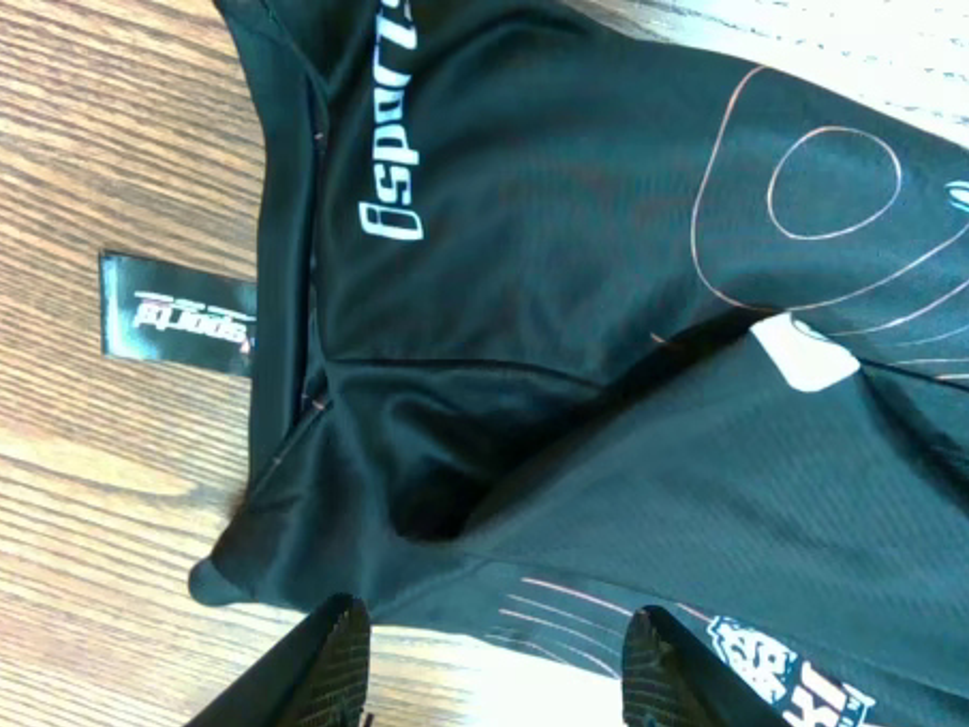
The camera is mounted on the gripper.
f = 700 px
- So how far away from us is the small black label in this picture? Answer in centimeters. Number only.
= 19.2
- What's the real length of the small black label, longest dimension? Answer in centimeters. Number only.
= 4.4
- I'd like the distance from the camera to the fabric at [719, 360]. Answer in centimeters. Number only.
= 16.9
